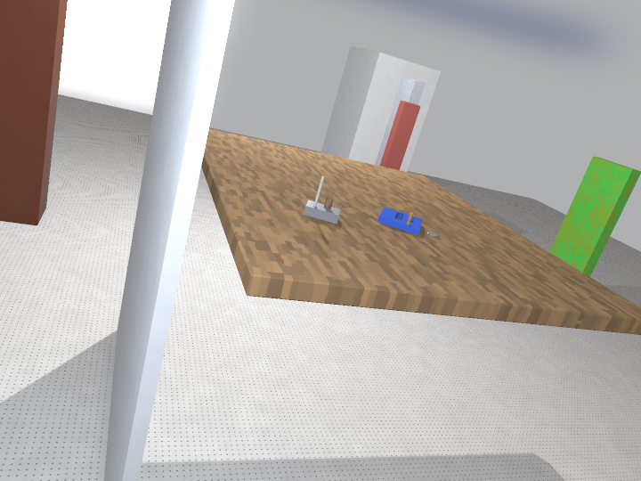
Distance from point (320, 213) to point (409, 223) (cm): 19
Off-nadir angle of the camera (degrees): 71
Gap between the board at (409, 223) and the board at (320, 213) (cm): 9
